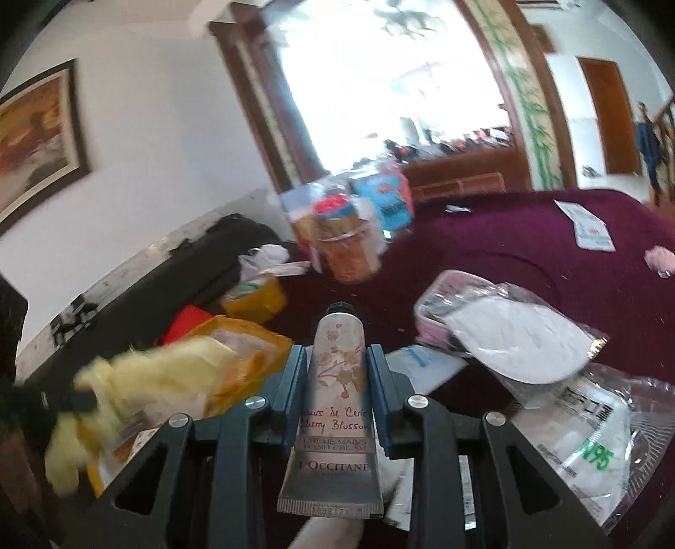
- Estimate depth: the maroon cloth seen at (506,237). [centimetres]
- about 36 cm
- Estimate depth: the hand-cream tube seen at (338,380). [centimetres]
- about 10 cm
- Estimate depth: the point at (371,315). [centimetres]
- about 32 cm
